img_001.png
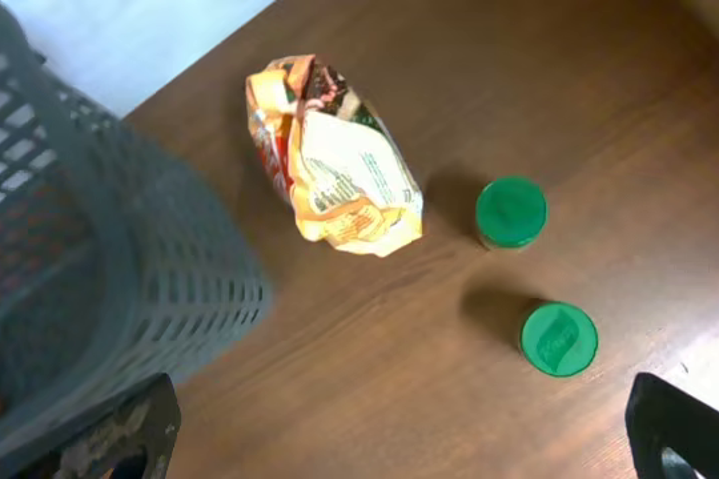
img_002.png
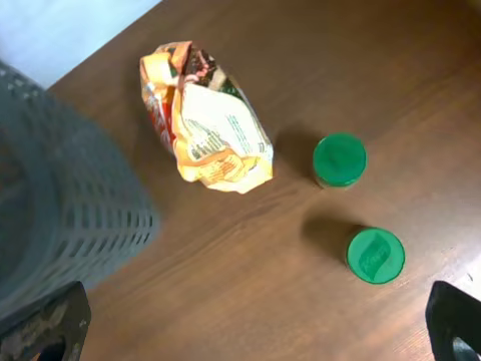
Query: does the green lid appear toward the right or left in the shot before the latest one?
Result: right
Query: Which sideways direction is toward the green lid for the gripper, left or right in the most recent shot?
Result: right
